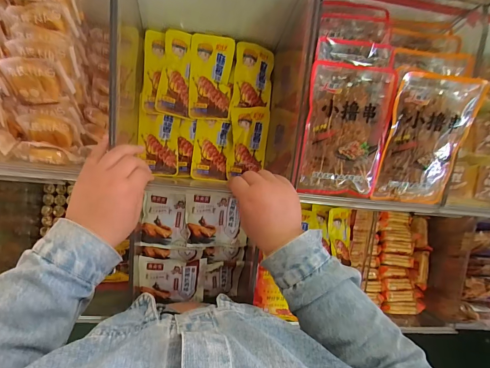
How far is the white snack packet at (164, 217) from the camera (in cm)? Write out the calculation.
Opposite edges: (164, 190), (164, 244)
True size ≈ 11.6 cm
Size in the image = 244 - 190 = 54 px
Focal length ≈ 300 px
Distance from the camera = focal length * true size / size in the image = 300 * 11.6 / 54 = 64.4 cm
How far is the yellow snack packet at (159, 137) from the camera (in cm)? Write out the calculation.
Opposite edges: (159, 113), (156, 175)
True size ≈ 10.9 cm
Size in the image = sqrt((159 - 156)^2 + (175 - 113)^2) = 62 px
Distance from the camera = focal length * true size / size in the image = 300 * 10.9 / 62 = 52.7 cm
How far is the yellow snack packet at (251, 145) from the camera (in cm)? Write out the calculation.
Opposite edges: (250, 107), (247, 171)
True size ≈ 11.5 cm
Size in the image = sqrt((250 - 247)^2 + (171 - 107)^2) = 64 px
Distance from the camera = focal length * true size / size in the image = 300 * 11.5 / 64 = 53.9 cm
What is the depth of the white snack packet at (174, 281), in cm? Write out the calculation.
Opposite edges: (137, 278), (203, 281)
True size ≈ 14.6 cm
Size in the image = sqrt((203 - 137)^2 + (281 - 278)^2) = 66 px
Distance from the camera = focal length * true size / size in the image = 300 * 14.6 / 66 = 66.4 cm
